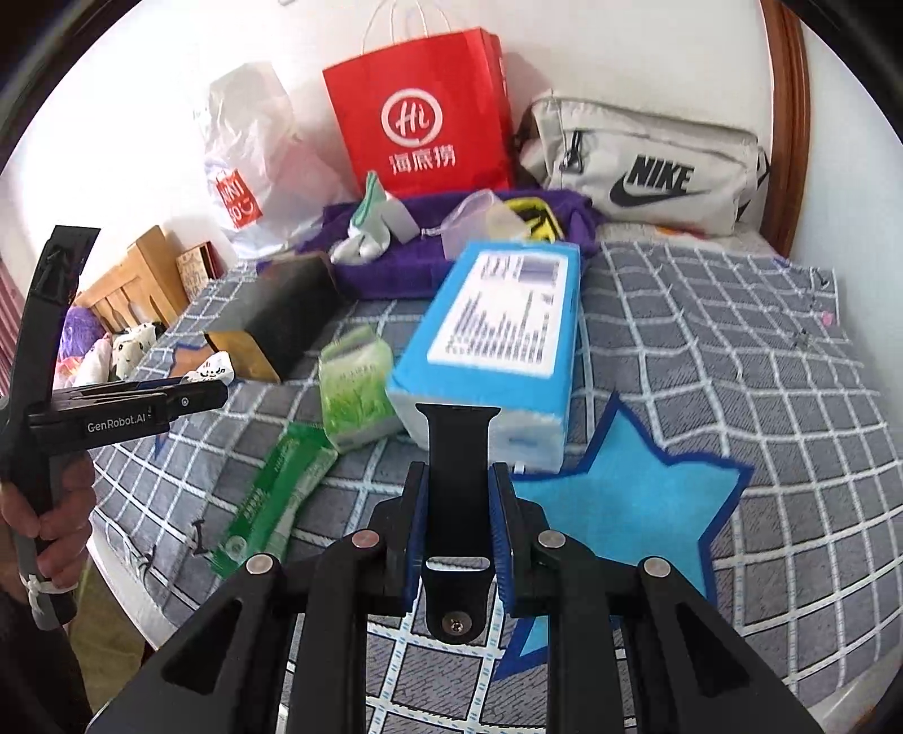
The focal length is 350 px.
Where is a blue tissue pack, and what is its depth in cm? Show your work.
Location: (494, 340)
Edge pixels: (408, 344), (573, 359)
Apparent span = sqrt((573 - 408)^2 + (359 - 344)^2) = 166 px
Actual span ≈ 8.7 cm
Depth = focal length * actual span / apparent span = 350 * 8.7 / 166 = 18.3 cm
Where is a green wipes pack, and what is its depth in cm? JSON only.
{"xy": [355, 365], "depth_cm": 23.3}
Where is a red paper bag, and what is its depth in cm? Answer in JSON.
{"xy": [421, 110], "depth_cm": 34.8}
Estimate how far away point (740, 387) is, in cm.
18.6
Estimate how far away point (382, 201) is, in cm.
36.6
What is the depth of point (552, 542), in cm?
7.3
